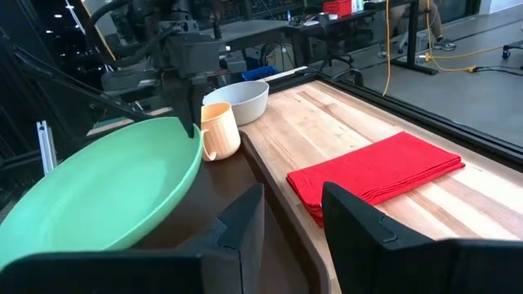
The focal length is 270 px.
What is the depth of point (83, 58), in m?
3.322
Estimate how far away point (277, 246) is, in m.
0.312
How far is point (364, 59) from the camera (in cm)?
357.4
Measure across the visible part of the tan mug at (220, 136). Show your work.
True size ≈ 11.1 cm
Edge pixels: (218, 103), (222, 158)
Apparent size = sqrt((222 - 218)^2 + (158 - 103)^2) = 55 px
